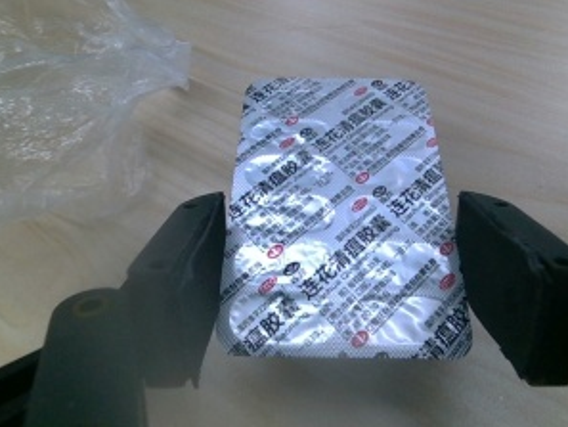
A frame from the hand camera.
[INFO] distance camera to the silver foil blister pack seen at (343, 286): 3.4 in
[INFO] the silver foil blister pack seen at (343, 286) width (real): 1.9 in
